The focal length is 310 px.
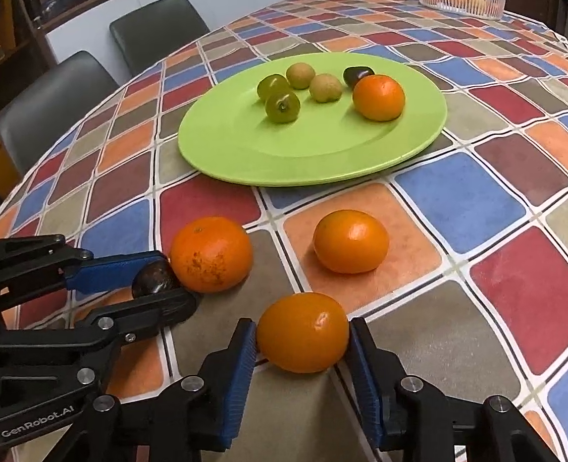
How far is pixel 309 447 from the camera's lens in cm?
10.0

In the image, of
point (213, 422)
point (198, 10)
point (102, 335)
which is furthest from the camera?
point (198, 10)

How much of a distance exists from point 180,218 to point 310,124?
0.402 feet

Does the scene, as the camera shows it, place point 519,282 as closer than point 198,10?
Yes

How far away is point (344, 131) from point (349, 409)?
18.4cm

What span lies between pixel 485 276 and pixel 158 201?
219mm

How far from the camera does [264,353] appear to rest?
0.377 feet

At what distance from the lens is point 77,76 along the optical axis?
0.65m

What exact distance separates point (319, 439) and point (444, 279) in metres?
0.10

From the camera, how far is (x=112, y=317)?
0.370 feet

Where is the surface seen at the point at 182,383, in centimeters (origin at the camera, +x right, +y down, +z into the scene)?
(-2.9, 4.3, 7.6)

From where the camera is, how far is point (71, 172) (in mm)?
297

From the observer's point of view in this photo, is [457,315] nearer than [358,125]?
Yes

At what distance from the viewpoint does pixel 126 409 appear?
0.07 m

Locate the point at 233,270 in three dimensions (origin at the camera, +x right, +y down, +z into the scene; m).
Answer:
(-0.023, 0.018, 0.138)

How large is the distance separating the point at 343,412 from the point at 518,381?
82 mm

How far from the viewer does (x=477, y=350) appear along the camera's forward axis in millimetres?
109

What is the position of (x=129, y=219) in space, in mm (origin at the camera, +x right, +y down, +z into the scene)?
(-117, -9, 210)

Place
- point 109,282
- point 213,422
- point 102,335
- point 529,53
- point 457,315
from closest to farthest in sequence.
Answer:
point 213,422 → point 102,335 → point 457,315 → point 109,282 → point 529,53

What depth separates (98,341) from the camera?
96 millimetres

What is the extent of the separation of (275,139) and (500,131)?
18.9 cm

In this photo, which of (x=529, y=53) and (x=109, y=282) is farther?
(x=529, y=53)

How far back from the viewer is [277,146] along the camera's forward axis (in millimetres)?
219
